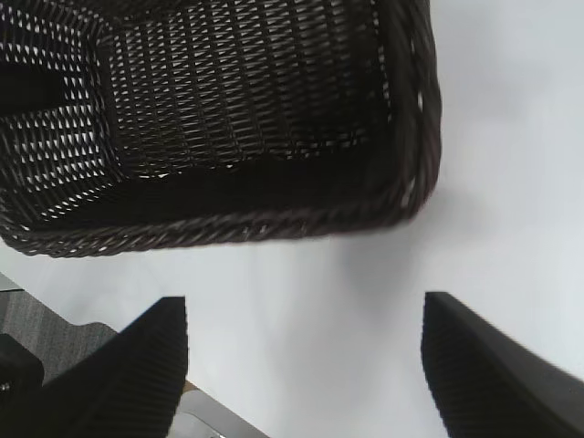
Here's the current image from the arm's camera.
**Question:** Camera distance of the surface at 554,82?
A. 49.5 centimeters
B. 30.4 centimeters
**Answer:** B

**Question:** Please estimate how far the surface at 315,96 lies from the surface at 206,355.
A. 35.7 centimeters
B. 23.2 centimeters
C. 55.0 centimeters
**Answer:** B

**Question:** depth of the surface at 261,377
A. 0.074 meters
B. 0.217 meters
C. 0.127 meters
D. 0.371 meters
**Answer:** D

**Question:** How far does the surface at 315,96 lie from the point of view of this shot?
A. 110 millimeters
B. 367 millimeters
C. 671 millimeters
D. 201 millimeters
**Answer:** B

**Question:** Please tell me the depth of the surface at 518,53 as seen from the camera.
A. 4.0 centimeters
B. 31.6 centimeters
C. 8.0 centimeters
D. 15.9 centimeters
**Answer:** B

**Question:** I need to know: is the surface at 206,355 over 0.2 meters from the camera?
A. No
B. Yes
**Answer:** B

